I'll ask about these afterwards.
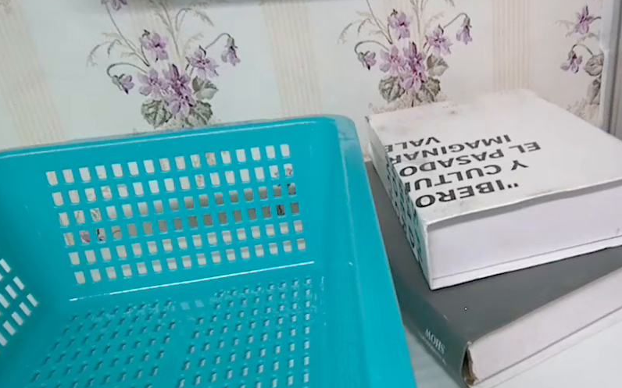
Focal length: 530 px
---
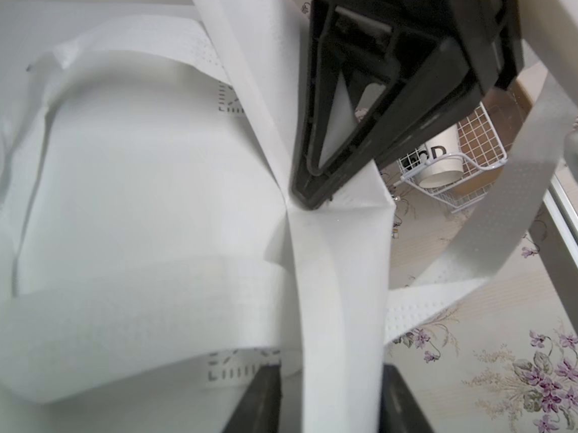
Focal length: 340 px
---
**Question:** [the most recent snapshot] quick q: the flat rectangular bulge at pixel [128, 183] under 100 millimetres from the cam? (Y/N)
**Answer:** N.

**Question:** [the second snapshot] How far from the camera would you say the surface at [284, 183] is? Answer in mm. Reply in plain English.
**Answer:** Somewhere near 141 millimetres.

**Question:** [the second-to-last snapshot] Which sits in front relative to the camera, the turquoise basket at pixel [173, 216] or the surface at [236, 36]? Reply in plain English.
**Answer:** That would be the turquoise basket at pixel [173, 216].

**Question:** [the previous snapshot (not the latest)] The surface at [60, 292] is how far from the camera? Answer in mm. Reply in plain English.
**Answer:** The depth is 432 millimetres.

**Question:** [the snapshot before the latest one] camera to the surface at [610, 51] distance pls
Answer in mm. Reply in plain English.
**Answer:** 504 millimetres or so.

